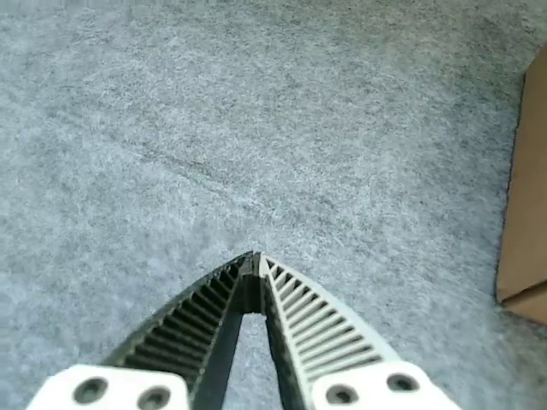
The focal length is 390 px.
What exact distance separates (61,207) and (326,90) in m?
0.152

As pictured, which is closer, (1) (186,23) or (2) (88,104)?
(2) (88,104)

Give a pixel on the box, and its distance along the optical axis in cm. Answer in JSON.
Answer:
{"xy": [526, 196], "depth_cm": 18.1}

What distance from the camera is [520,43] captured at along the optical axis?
0.861 feet

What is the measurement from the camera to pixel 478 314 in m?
0.166

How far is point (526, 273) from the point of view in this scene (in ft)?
0.509

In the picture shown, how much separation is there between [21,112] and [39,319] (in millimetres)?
108

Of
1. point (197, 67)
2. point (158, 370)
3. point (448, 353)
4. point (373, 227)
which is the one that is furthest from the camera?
point (197, 67)

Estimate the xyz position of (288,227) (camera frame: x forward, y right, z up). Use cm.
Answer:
(17.8, 0.7, -1.1)

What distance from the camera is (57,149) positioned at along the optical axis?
18.7cm

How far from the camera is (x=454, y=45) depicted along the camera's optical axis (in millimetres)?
255

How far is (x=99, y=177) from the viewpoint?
0.596ft

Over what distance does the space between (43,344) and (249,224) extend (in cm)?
9.3

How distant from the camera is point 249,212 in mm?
180

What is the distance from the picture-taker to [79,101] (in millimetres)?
202

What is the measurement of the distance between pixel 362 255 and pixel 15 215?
15.4 cm

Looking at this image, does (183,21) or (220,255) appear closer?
(220,255)

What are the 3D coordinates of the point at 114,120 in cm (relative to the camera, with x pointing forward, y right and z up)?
(19.8, -8.1, 4.3)
